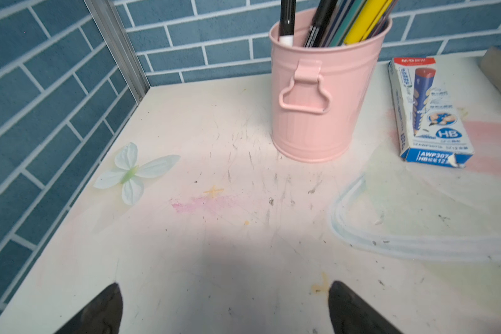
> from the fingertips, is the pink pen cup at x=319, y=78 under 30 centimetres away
Yes
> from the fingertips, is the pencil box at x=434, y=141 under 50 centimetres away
Yes
